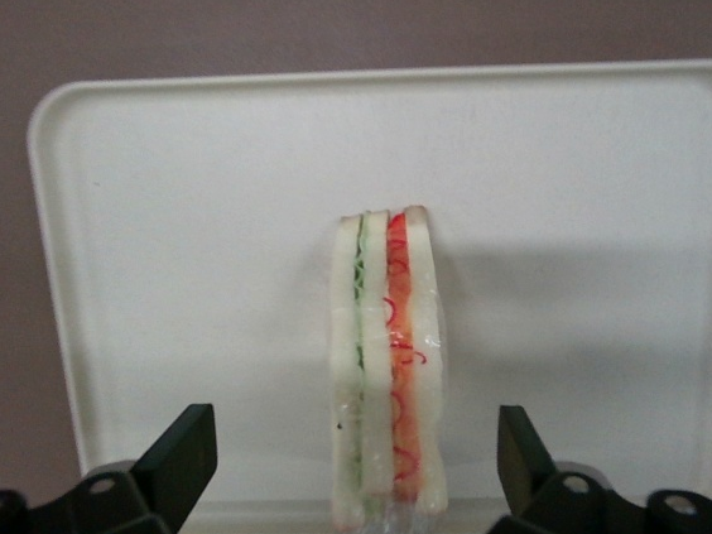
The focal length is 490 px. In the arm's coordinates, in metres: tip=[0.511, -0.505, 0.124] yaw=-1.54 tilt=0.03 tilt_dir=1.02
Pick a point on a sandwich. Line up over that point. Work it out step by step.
Sandwich: pixel (389, 365)
Going straight down, the gripper lands at: (372, 356)
Gap right in the picture ≈ 0.007 m
Gap up in the picture ≈ -0.004 m
Picture right, in the arm's axes = (cos(yaw), sin(yaw)) = (cos(-1.54), sin(-1.54)) = (0.031, -1.000)
Picture up, in the arm's axes = (-sin(yaw), cos(yaw)) = (1.000, 0.031)
Move = gap right × picture right + gap up × picture up = 0.007 × (0.031, -1.000) + (-0.004) × (1.000, 0.031) = (-0.004, -0.007) m
New position = tip + move = (0.511, -0.505) + (-0.004, -0.007) = (0.507, -0.512) m
Length of the move = √((-0.004)² + (-0.007)²) = 0.008 m
Lined up to begin with (within 0.02 m)? 0.008 < 0.02, so yes
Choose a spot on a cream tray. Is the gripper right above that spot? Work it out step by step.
Cream tray: pixel (179, 212)
Going straight down, the gripper lands at: (372, 356)
Gap right in the picture ≈ -0.108 m
Gap up in the picture ≈ 0.061 m
Picture right, in the arm's axes = (cos(yaw), sin(yaw)) = (cos(-1.54), sin(-1.54)) = (0.031, -1.000)
Picture up, in the arm's axes = (-sin(yaw), cos(yaw)) = (1.000, 0.031)
Move = gap right × picture right + gap up × picture up = -0.108 × (0.031, -1.000) + 0.061 × (1.000, 0.031) = (0.058, 0.110) m
New position = tip + move = (0.511, -0.505) + (0.058, 0.110) = (0.569, -0.395) m
Length of the move = √(0.058² + 0.110²) = 0.124 m
Lined up (within 0.02 m)? 0.124 ≥ 0.02, so no
